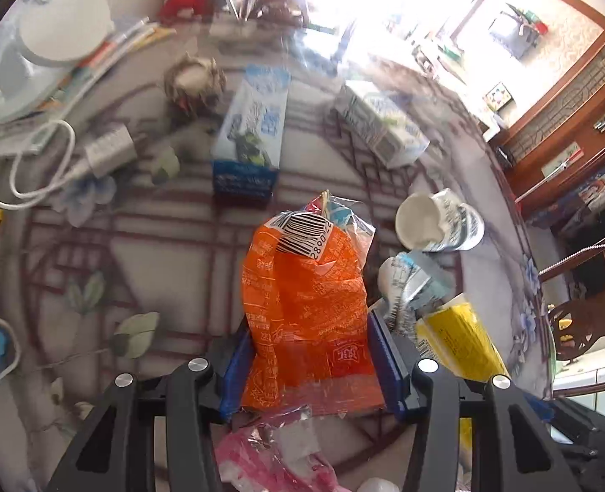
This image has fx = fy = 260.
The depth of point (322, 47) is 15 in.
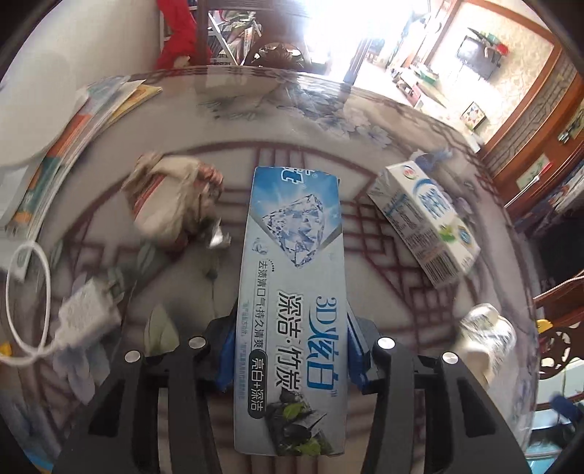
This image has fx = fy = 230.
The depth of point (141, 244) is 5 in.
